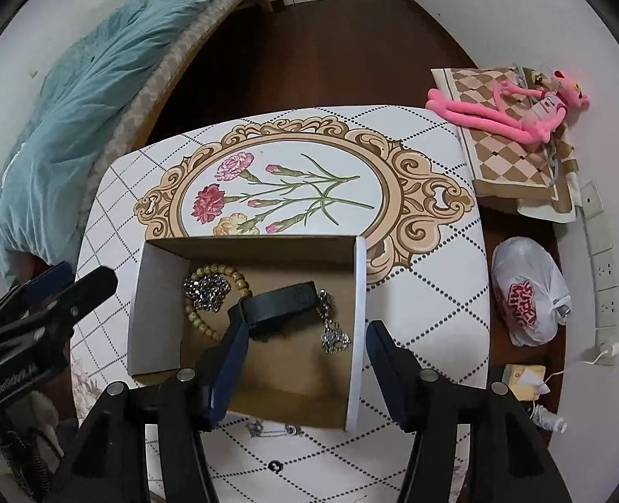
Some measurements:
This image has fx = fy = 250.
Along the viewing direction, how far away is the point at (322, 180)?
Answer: About 245 millimetres
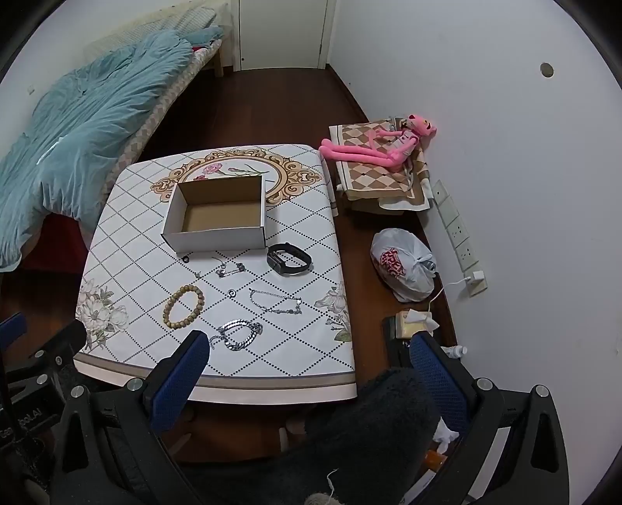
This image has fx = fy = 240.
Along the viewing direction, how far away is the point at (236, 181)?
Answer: About 418 millimetres
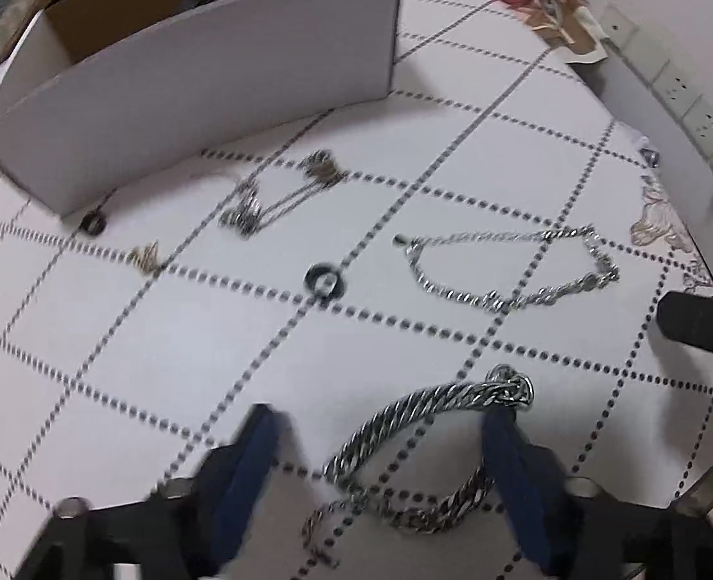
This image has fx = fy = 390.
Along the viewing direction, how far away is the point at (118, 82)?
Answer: About 110 millimetres
